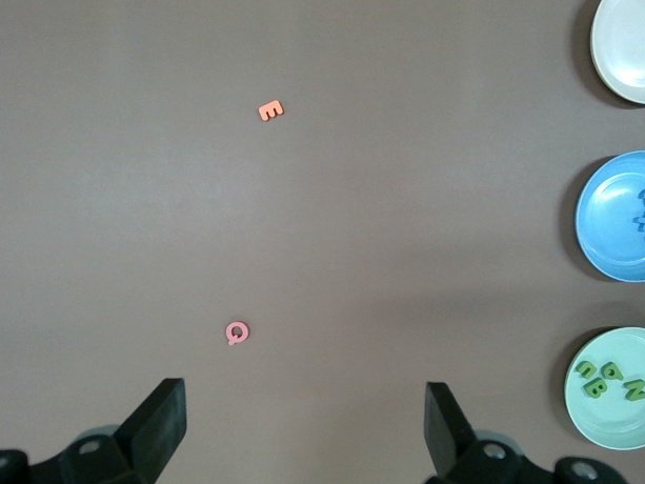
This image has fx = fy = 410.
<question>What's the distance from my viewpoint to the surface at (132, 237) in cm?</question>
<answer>61.0 centimeters.</answer>
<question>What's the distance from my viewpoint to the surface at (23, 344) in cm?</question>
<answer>61.8 centimeters.</answer>
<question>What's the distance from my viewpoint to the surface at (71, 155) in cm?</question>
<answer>60.0 centimeters.</answer>
